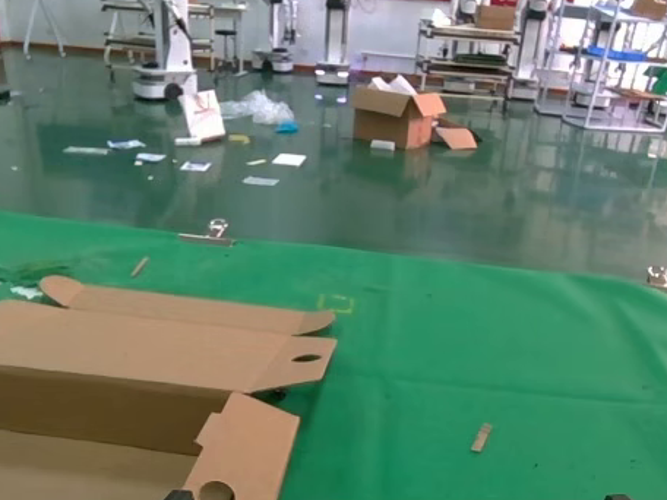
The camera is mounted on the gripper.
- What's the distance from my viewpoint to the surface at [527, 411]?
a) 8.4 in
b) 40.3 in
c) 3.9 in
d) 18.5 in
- d)
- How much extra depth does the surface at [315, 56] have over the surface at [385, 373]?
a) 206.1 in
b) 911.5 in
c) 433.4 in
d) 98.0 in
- a)
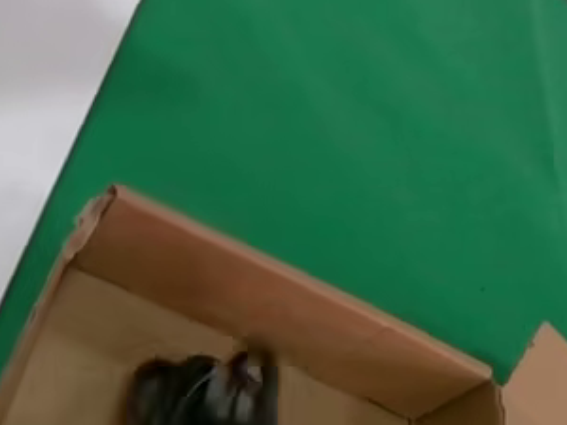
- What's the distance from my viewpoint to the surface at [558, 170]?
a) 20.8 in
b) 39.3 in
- a)
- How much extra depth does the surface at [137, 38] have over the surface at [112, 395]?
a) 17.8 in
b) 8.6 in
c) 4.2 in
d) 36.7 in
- c)
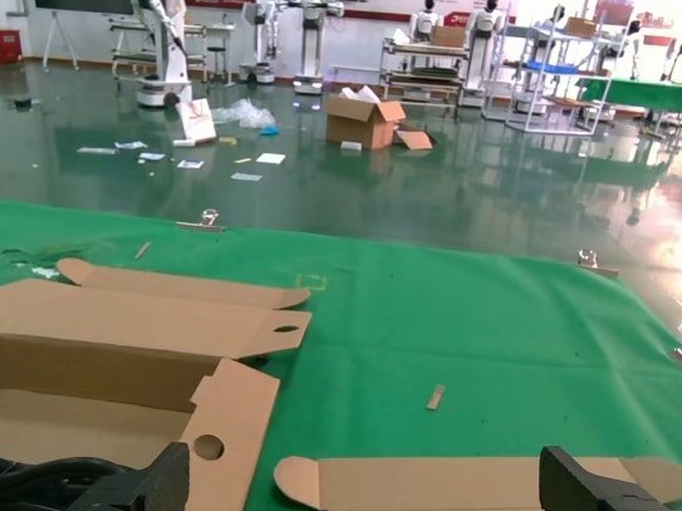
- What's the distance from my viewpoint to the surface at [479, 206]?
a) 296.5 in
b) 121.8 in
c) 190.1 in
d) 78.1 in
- b)
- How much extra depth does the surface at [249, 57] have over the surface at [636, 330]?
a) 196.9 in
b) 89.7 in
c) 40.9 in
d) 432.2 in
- a)
